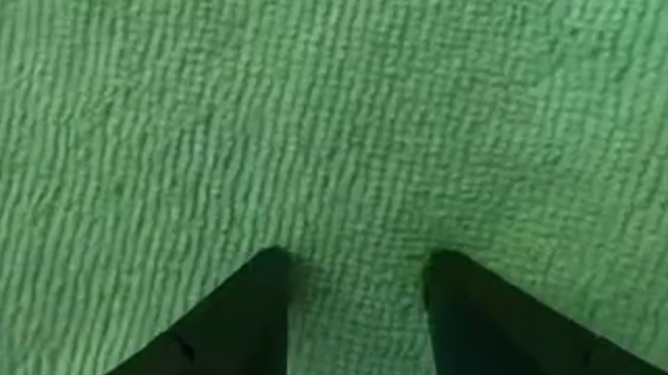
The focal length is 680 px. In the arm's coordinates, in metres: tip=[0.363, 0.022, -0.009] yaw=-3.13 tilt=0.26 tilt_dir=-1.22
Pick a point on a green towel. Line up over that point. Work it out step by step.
Green towel: at (182, 26)
Where the gripper would land: (371, 284)
Offset right in the image ≈ -0.028 m
Offset up in the image ≈ 0.041 m
Image right, in the arm's axes = (cos(yaw), sin(yaw)) = (cos(-3.13), sin(-3.13)) = (-1.000, -0.012)
Image up, in the arm's axes = (-sin(yaw), cos(yaw)) = (0.012, -1.000)
Move = offset right × image right + offset up × image up = -0.028 × (-1.000, -0.012) + 0.041 × (0.012, -1.000) = (0.028, -0.041) m
New position = tip + move = (0.363, 0.022) + (0.028, -0.041) = (0.391, -0.019) m
Length of the move = √(0.028² + (-0.041)²) = 0.050 m
Lined up to begin with (within 0.02 m)? 0.050 ≥ 0.02, so no
